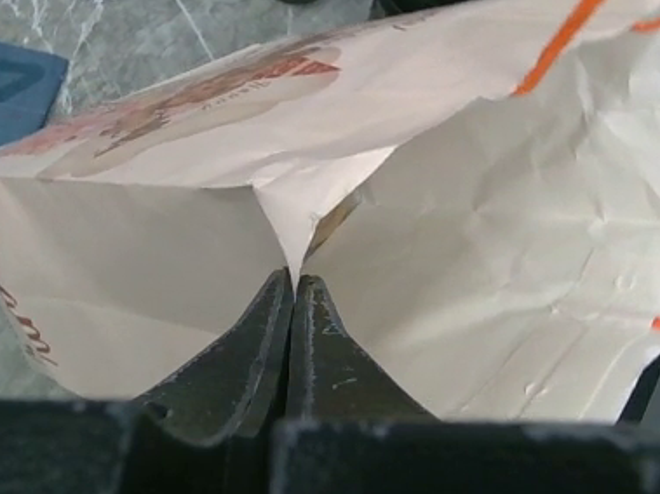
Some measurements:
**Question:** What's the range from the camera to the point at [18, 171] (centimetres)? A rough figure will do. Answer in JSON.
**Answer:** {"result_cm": 22}

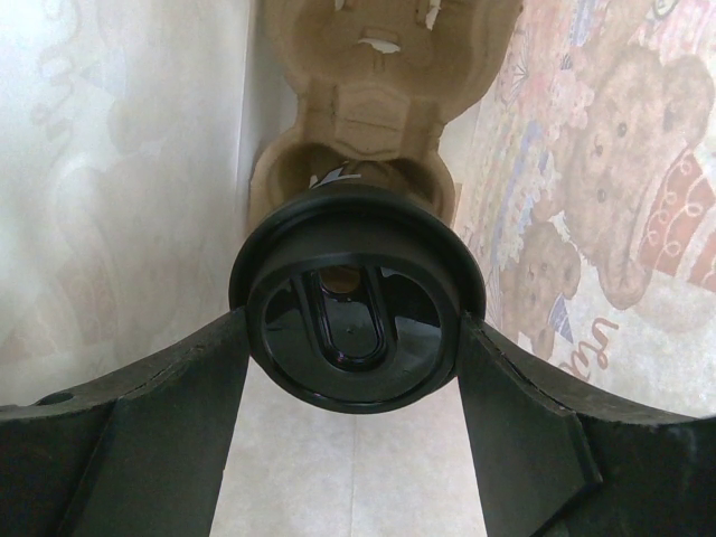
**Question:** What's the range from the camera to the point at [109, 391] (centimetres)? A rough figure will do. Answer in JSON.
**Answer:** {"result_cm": 8}

